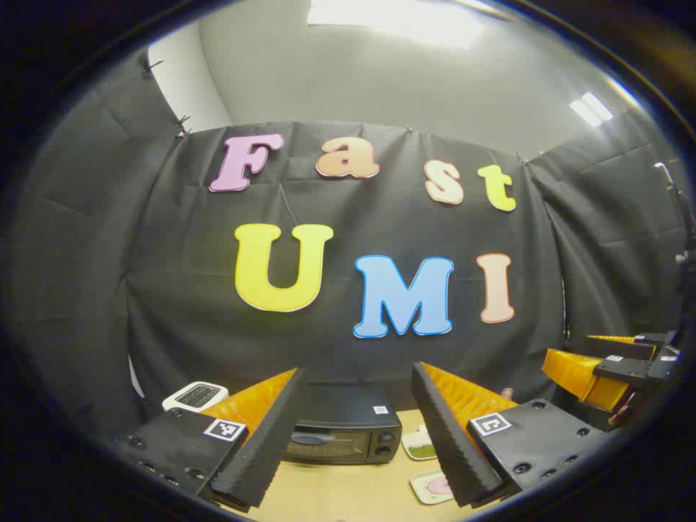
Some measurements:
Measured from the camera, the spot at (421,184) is 85.8 cm away.
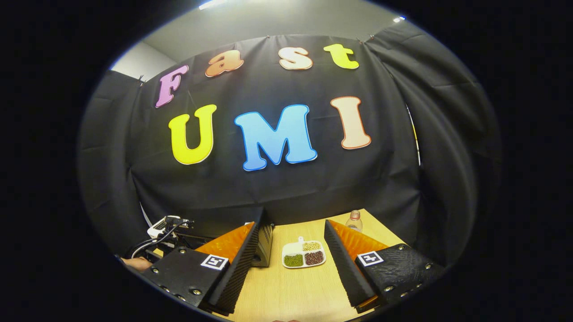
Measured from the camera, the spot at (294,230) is 62.9 cm away.
